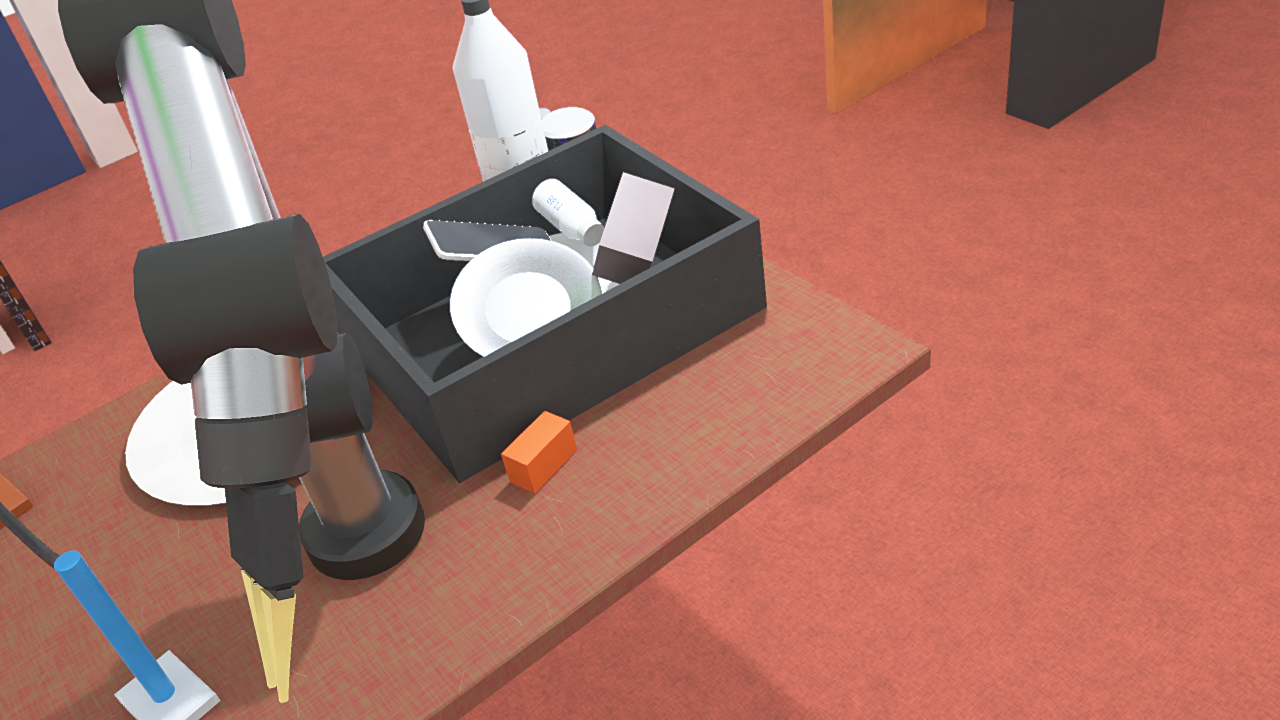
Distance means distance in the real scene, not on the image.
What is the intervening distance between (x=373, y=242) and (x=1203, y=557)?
1478 millimetres

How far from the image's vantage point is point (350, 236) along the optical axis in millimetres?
3070

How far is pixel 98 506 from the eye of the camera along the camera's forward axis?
119.2 centimetres

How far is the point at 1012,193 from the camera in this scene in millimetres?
2789

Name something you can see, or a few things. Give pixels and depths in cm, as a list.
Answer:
- plate (518, 291): 124.4 cm
- block (632, 229): 119.6 cm

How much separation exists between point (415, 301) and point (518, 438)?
0.317 meters

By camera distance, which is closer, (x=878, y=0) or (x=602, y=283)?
(x=602, y=283)

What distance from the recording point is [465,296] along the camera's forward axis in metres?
1.228

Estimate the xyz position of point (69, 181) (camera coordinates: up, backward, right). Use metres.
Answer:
(0.557, -3.547, -1.779)

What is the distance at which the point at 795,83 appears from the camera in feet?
11.037

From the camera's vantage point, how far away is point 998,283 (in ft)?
8.324

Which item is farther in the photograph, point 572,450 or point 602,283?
point 602,283

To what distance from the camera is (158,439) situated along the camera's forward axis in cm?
124.4

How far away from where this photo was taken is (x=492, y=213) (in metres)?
1.361

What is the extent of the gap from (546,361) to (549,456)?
94 mm

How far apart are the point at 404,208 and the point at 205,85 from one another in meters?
2.427

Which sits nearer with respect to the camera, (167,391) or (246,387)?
(246,387)

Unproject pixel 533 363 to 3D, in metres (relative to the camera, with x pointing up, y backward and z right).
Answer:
(-0.003, -1.121, -0.105)
